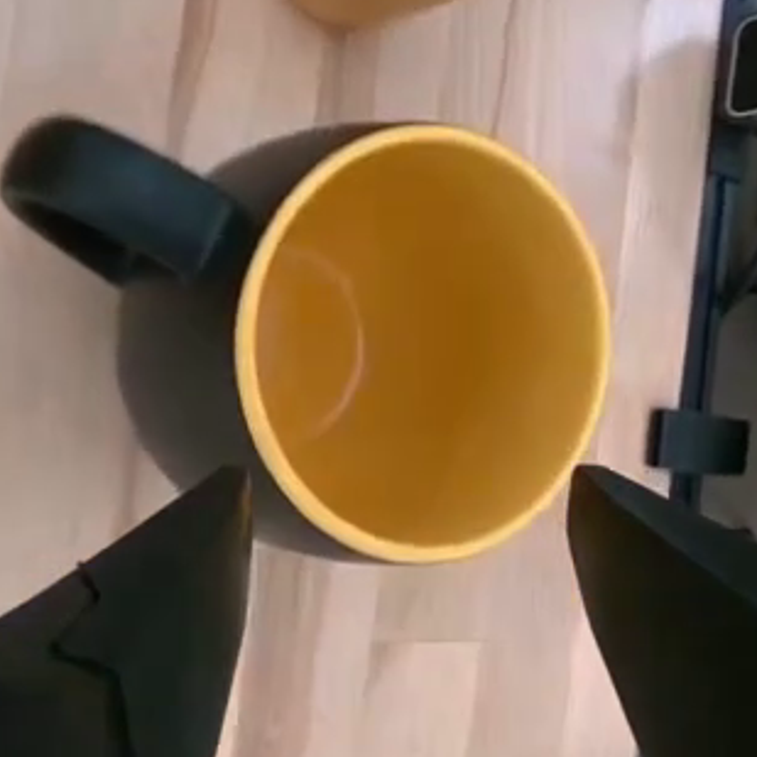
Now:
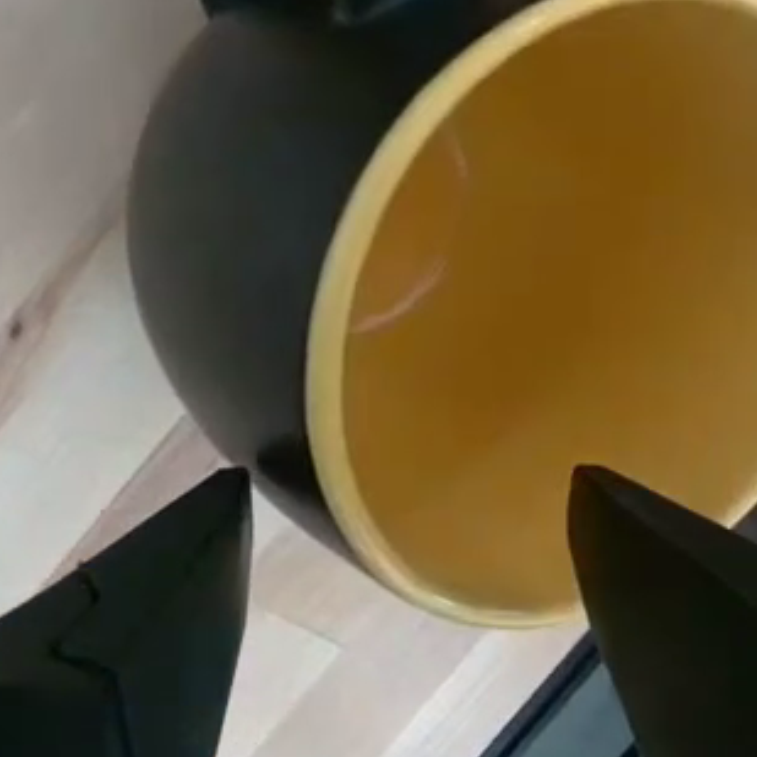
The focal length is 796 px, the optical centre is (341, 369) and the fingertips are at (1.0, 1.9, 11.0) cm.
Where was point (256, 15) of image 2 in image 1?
[146, 288]
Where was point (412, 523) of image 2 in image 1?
[430, 521]
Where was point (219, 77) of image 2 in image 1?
[141, 321]
